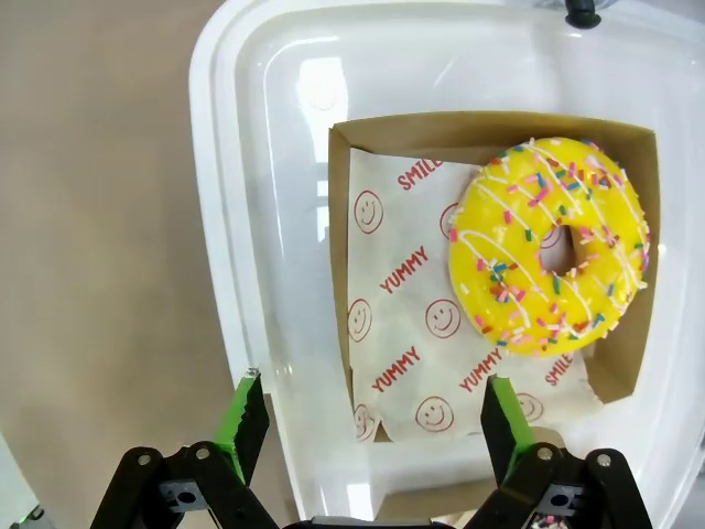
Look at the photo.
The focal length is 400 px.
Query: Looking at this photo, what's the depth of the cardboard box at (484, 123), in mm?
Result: 139 mm
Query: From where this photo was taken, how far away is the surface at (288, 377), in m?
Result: 0.183 m
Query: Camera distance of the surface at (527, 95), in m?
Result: 0.155 m
